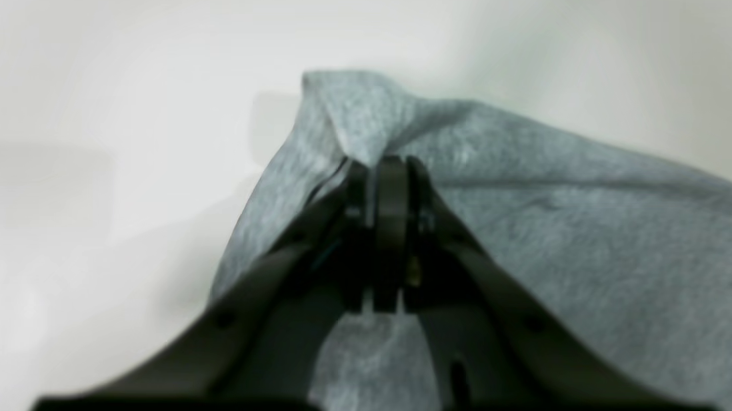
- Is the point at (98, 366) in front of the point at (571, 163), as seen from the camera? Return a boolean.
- true
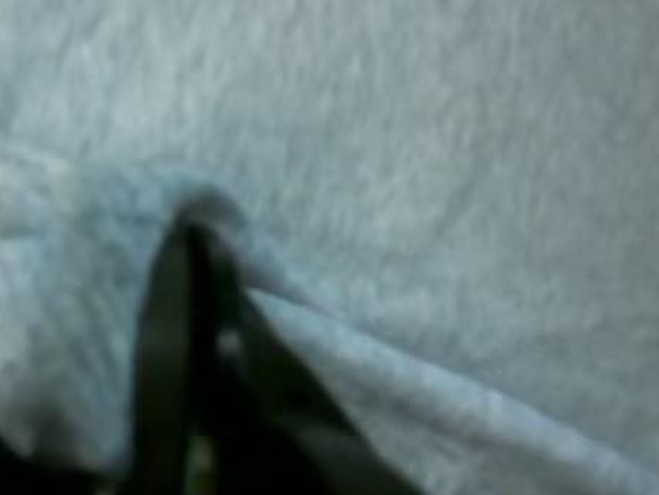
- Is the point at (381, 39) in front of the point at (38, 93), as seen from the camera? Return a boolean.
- false
